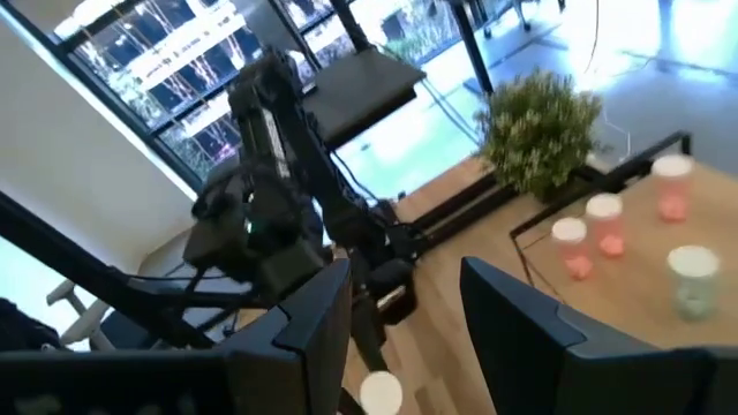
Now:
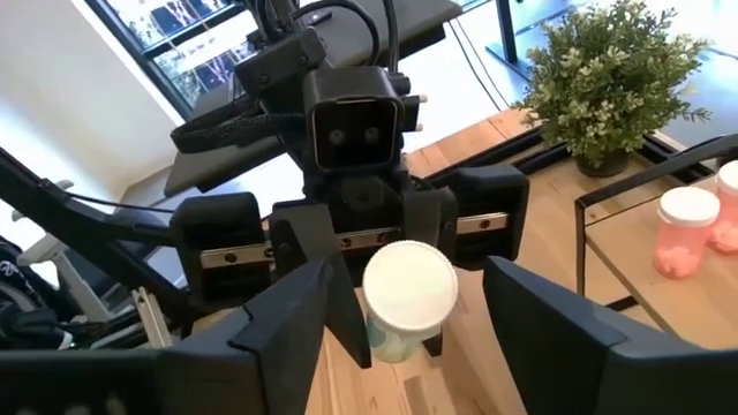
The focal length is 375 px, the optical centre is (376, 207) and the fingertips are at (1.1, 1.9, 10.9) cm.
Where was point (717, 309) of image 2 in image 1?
[605, 297]
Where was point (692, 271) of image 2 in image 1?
[587, 273]
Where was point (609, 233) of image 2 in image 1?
[539, 252]
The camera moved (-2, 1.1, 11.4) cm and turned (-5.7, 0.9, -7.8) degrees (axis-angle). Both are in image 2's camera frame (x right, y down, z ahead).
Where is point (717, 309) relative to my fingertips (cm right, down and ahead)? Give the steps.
Same point in image 1: (605, 297)
Lens distortion: small
With the camera's turn undone = (605, 297) rotated by (5.7, -0.9, 7.8) degrees = (581, 286)
Disparity in x = 581 - 717 = -136 px
Pixels from centre = 581 - 376 = 205 px
Depth = (focal length * move right - pixels from centre * move ahead) / disparity = (375 * (-2) - 205 * 11.4) / (-136) = (-750 - 2337) / (-136) = -3087 / (-136) = 22.7 cm
Right of the camera: about 20.9 cm
Down from the camera: about 6.3 cm
Offset = (right, down, depth) - fingertips = (20.9, 6.3, 22.7) - (1.1, 1.9, 10.9) = (19.8, 4.4, 11.8) cm
Would the fingertips close on that exact spot? no
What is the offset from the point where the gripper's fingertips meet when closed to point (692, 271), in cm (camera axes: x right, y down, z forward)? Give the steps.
Same point in image 1: (587, 273)
Lens distortion: small
With the camera's turn undone = (587, 273) rotated by (5.7, -0.9, 7.8) degrees = (568, 262)
Disparity in x = 568 - 692 = -124 px
Pixels from centre = 568 - 376 = 192 px
Depth = (focal length * move right - pixels from centre * move ahead) / disparity = (375 * (-2) - 192 * 11.4) / (-124) = (-750 - 2188.8) / (-124) = -2938.8 / (-124) = 23.7 cm
Right of the camera: about 20.3 cm
Down from the camera: about 4.1 cm
Offset = (right, down, depth) - fingertips = (20.3, 4.1, 23.7) - (1.1, 1.9, 10.9) = (19.2, 2.2, 12.8) cm
Would the fingertips close on that exact spot? no
